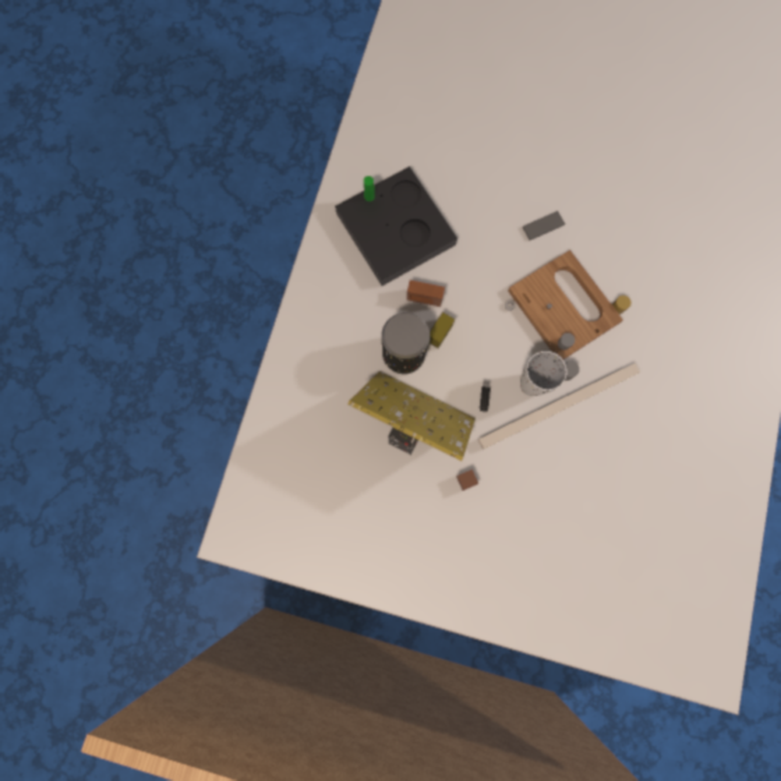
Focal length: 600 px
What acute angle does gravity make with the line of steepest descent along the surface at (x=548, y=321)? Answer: 90°.
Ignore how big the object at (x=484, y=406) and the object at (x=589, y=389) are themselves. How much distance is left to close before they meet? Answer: 1.4 inches.
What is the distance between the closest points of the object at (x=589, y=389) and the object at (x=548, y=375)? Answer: 0.8 inches.
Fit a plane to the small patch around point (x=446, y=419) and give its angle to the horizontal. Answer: 59°.
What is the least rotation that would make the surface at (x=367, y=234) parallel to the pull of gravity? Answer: 90°.
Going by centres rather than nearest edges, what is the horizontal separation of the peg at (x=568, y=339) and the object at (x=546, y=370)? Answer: 3.4 inches.
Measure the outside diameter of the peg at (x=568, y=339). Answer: 0.9 inches.
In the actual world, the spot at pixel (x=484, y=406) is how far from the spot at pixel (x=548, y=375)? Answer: 4.6 inches.
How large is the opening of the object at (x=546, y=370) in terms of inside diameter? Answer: 2.3 inches.
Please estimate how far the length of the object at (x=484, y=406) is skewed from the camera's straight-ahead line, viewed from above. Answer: 7°.
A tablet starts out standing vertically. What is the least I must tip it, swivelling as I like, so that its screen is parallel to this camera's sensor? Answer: 78°.
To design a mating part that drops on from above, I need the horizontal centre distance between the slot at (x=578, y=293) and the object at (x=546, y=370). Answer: 7.0 inches.
